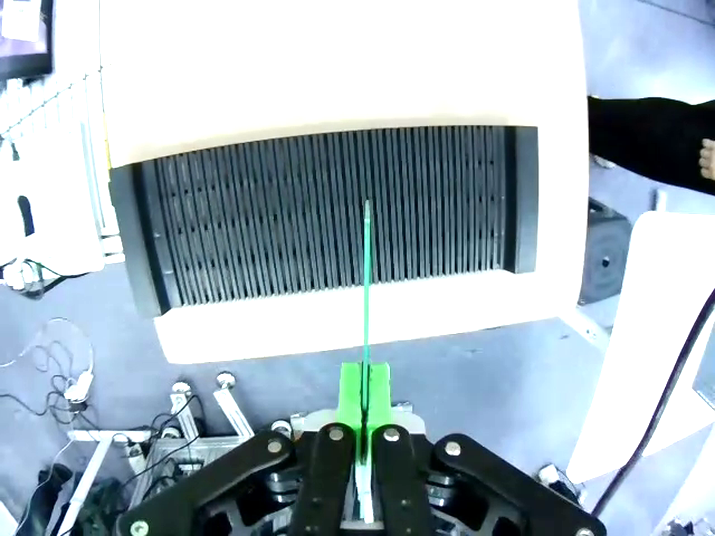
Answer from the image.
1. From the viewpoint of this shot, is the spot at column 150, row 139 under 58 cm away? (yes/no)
Yes
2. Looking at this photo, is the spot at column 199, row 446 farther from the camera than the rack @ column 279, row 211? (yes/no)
Yes
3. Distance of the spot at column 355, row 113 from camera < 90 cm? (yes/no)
Yes
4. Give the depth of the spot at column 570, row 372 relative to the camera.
172.5 cm
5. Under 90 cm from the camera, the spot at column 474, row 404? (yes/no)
No
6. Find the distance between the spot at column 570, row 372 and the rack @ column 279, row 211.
179.9 cm
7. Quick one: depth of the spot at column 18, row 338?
133.4 cm
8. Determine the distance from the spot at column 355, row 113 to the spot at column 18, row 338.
184.8 cm
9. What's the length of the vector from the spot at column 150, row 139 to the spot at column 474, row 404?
168.2 cm
